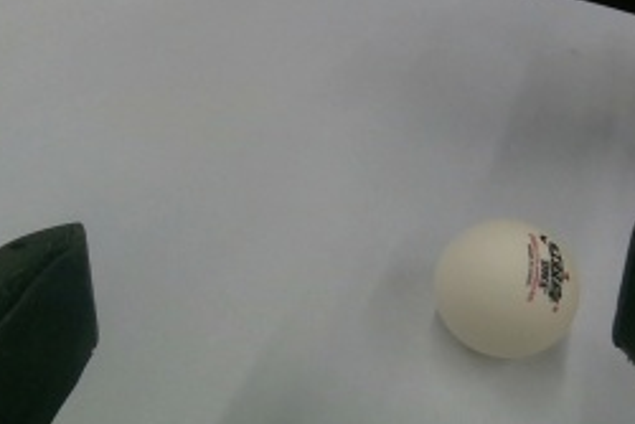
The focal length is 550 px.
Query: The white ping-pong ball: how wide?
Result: 1.5 inches
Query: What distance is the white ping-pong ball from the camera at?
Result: 5.8 inches
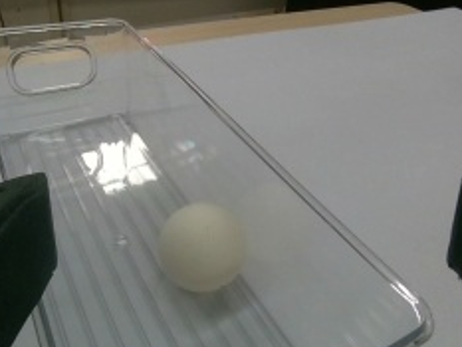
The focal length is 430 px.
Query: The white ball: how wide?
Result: 1.5 inches
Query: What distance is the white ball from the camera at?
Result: 7.3 inches
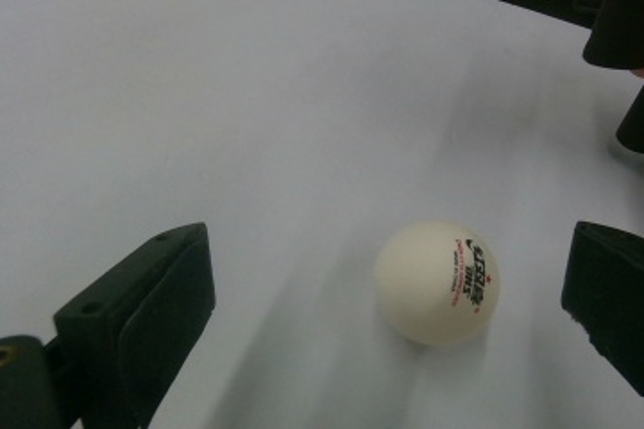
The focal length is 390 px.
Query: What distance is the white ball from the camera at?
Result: 4.3 inches
